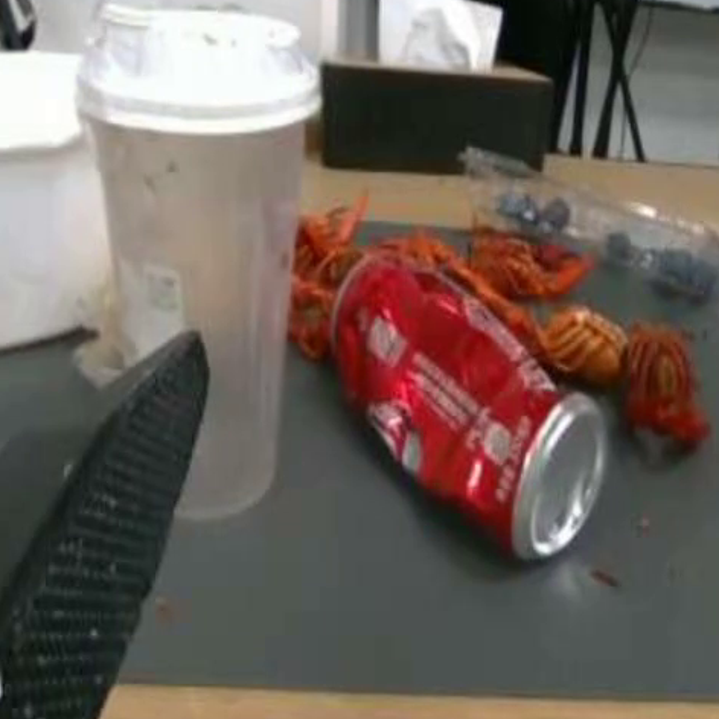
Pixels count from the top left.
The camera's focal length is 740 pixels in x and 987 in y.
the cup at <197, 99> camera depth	240 millimetres.
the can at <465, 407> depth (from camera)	301 millimetres.
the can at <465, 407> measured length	144 millimetres.
